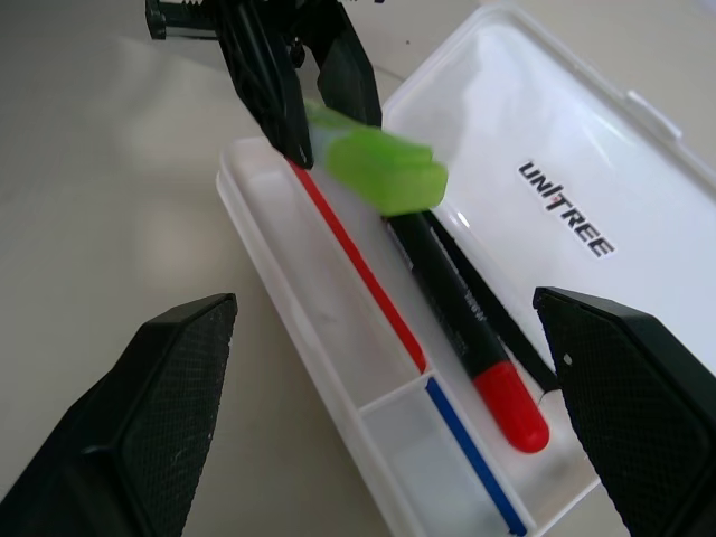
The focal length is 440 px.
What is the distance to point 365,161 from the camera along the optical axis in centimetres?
13.7

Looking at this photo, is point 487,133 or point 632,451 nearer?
point 632,451

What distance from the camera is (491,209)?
19.8cm

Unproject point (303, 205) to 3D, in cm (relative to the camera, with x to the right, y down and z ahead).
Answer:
(-2.3, -3.0, 20.8)

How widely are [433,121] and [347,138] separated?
87 mm

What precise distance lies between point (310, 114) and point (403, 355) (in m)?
0.099

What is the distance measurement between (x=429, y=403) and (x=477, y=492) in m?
0.034

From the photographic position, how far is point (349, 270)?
19.3 centimetres

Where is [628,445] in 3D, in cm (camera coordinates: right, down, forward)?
(4.3, 2.8, 6.9)

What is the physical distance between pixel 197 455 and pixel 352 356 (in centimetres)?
10.1

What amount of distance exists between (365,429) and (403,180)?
8.1cm

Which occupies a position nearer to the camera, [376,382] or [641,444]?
[641,444]

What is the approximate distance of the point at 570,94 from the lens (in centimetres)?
18.4

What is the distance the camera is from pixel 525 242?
189 mm

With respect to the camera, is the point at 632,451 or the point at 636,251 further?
the point at 636,251

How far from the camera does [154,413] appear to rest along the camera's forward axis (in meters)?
0.062

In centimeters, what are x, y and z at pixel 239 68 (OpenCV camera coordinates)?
(-3.9, -6.9, 15.3)

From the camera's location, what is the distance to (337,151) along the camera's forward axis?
0.483 ft

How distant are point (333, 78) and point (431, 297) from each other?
103mm

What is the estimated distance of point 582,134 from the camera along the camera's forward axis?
0.181 meters

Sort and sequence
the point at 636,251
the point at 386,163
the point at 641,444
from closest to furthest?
1. the point at 641,444
2. the point at 386,163
3. the point at 636,251

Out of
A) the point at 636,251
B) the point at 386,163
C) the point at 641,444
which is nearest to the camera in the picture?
the point at 641,444

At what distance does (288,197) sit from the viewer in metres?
0.209
